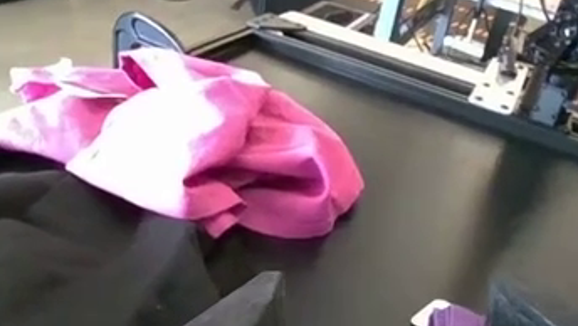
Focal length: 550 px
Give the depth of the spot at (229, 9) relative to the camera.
Maybe 3.964 meters.

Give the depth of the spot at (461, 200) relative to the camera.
Maybe 0.463 meters.

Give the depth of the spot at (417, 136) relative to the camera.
Maybe 0.557 meters.

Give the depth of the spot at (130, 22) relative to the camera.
Maybe 0.623 meters.

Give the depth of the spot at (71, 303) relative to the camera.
Maybe 0.267 meters.

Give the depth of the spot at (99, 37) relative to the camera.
Maybe 3.206 meters.

